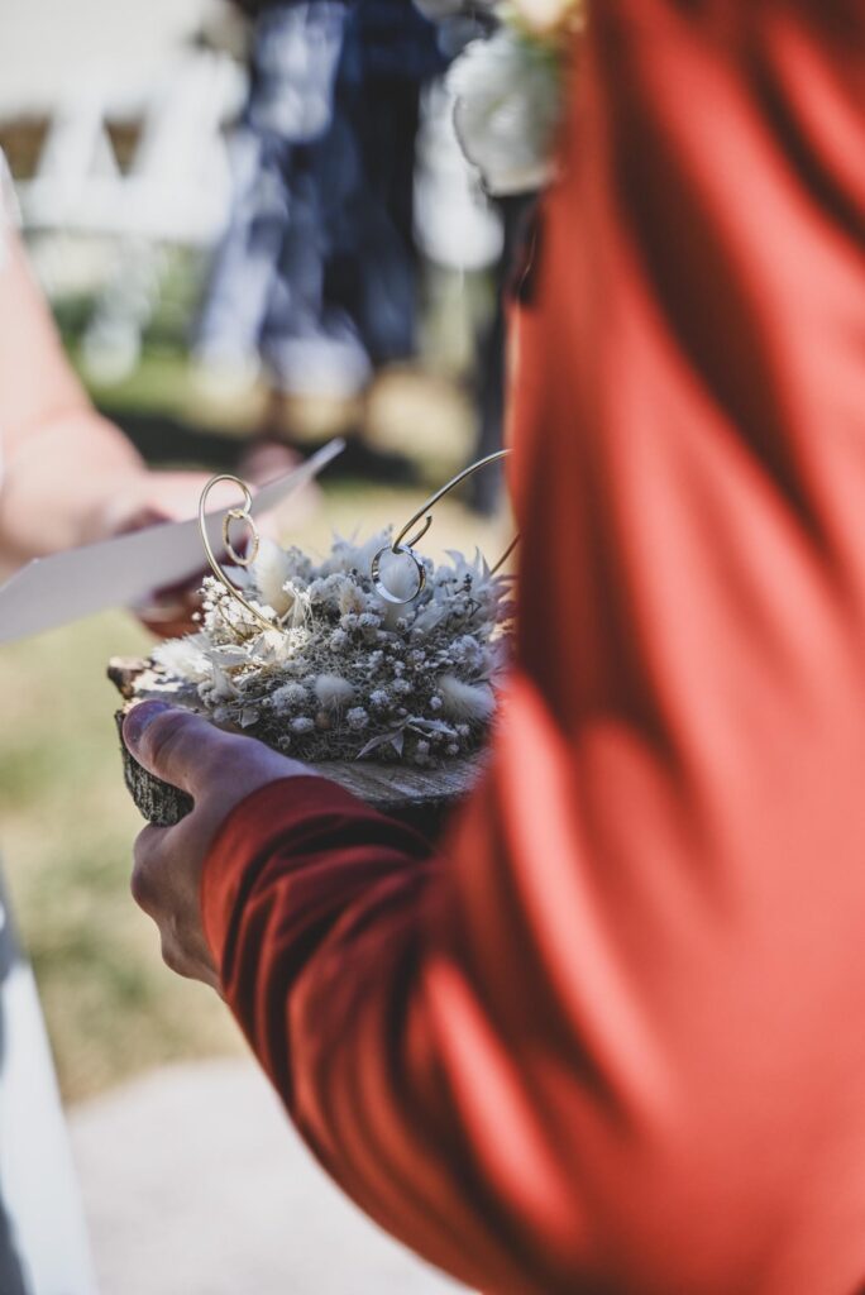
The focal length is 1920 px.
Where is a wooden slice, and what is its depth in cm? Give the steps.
Pixel: (354, 775)
Opposite edges: (118, 730), (460, 799)
Size in the image = √((460 − 118)² + (799 − 730)²) = 349 px
True size ≈ 15.6 cm
Distance from the camera = focal length × true size / size in the image = 1920 × 15.6 / 349 = 85.8 cm
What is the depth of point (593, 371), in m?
0.59
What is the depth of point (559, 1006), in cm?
59.3
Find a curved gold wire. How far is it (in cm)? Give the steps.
Pixel: (228, 543)
Opposite edges: (218, 477), (266, 629)
Size in the image = √((266 − 218)² + (629 − 477)²) = 159 px
True size ≈ 7.9 cm
Distance from the camera = focal length × true size / size in the image = 1920 × 7.9 / 159 = 95.4 cm
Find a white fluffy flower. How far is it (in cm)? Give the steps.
Pixel: (506, 110)
Opposite edges: (498, 29), (517, 192)
Size in the image = √((517 − 498)² + (192 − 29)²) = 164 px
True size ≈ 6.8 cm
Distance from the camera = focal length × true size / size in the image = 1920 × 6.8 / 164 = 79.6 cm
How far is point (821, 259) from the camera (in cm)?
56.7
